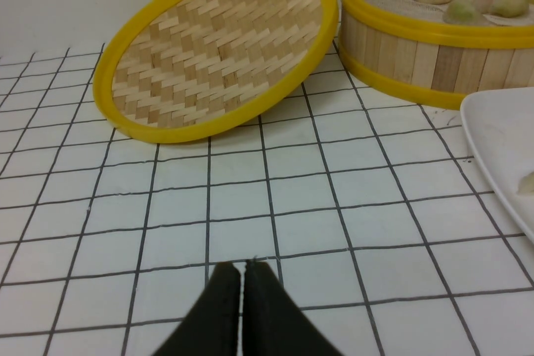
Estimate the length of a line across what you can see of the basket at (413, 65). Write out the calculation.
Actual span ≈ 7.3 cm
Opposite edges: (434, 106), (448, 24)
Span in the image = √((448 - 434)² + (106 - 24)²) = 83 px
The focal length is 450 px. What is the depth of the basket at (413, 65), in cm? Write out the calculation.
Distance from the camera = focal length × actual span / span in the image = 450 × 7.3 / 83 = 39.6 cm
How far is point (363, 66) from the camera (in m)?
0.436
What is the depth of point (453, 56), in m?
0.364
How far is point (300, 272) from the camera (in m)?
0.286
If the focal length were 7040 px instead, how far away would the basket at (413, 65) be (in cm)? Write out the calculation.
Distance from the camera = focal length × actual span / span in the image = 7040 × 7.3 / 83 = 619.2 cm
